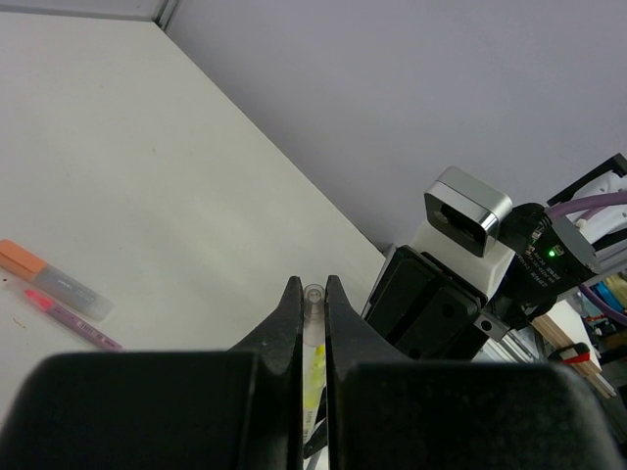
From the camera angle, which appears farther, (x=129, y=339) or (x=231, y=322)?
(x=231, y=322)

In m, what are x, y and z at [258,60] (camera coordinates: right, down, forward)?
(-0.131, -0.379, 0.821)

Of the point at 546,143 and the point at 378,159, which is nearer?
the point at 546,143

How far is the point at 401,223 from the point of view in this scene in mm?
867

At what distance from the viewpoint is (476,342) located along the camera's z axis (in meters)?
0.233

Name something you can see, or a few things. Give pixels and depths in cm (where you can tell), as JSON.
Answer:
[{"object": "whitish-grey pen", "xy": [72, 292], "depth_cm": 36.9}, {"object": "small clear pen cap", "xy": [313, 297]}, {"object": "orange cap", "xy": [20, 258], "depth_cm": 35.4}]

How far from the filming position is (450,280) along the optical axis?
0.227 metres

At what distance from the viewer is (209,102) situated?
0.756 meters

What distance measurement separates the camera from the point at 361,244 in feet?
2.667

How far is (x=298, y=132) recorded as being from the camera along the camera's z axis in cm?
85.9

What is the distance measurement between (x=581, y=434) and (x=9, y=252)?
0.444m

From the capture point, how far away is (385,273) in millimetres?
250

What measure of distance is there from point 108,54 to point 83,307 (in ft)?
1.572

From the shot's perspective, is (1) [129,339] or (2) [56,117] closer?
(1) [129,339]

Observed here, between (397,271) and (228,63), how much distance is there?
2.539 ft

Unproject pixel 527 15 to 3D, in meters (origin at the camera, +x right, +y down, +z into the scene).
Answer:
(0.347, -0.370, 0.633)

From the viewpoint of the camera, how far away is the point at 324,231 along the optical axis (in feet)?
2.457

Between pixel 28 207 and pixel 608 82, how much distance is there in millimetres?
854
